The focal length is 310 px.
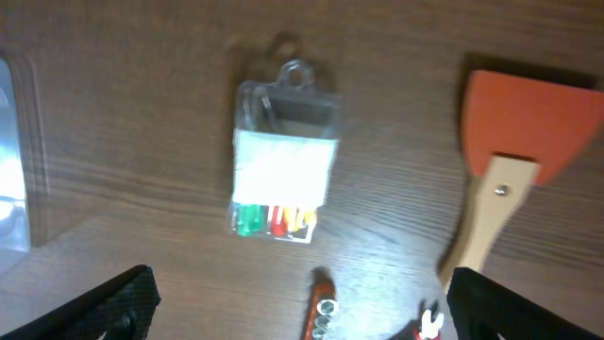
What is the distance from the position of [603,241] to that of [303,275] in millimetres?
255

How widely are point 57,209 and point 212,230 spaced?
0.422ft

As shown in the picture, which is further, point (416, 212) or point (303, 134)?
point (416, 212)

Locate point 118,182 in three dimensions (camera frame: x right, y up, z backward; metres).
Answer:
(-0.143, -0.011, -0.241)

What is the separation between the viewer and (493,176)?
0.220 meters

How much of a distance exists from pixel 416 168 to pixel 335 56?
4.10 inches

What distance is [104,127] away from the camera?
0.227 m

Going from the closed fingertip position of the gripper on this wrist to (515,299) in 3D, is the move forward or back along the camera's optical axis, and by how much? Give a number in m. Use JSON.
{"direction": "back", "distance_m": 0.025}

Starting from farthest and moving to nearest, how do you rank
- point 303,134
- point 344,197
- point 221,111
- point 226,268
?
point 226,268 > point 344,197 > point 221,111 > point 303,134

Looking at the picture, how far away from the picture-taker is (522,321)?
0.212 ft

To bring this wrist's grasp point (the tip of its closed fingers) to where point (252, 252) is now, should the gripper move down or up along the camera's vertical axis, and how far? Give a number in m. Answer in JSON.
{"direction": "down", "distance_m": 0.036}

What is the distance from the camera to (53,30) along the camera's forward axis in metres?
0.206

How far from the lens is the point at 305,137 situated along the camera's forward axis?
19.6 cm

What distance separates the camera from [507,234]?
0.254 meters

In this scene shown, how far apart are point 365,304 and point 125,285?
0.244 metres

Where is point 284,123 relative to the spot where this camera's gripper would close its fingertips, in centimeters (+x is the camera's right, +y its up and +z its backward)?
(-0.9, 6.5, -10.5)

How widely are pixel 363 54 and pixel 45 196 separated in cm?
27.2

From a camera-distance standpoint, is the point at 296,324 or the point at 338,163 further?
the point at 296,324

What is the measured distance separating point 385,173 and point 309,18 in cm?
12.4

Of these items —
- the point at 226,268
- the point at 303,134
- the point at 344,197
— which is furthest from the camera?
the point at 226,268

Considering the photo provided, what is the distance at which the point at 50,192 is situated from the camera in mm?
244

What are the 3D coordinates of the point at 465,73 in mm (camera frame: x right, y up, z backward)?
(117, 67, -213)

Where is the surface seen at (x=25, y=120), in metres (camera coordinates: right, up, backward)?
(-0.203, 0.036, -0.226)

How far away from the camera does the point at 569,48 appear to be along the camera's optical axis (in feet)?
0.683

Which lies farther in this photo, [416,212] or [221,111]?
[416,212]

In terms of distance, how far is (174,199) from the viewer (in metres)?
0.245

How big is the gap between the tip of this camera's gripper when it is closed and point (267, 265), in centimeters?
17.9
